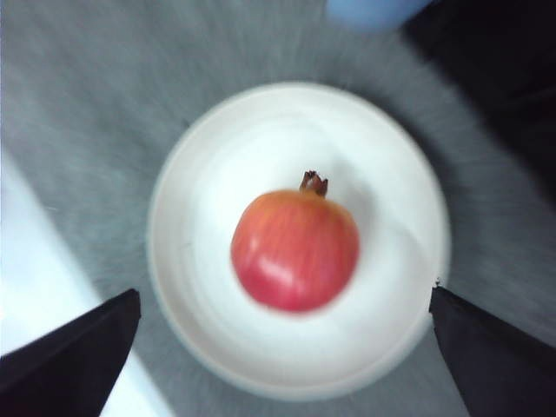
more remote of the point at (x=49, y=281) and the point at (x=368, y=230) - the point at (x=49, y=281)
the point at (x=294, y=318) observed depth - 27 cm
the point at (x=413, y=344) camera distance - 26 cm
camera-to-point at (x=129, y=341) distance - 11 cm
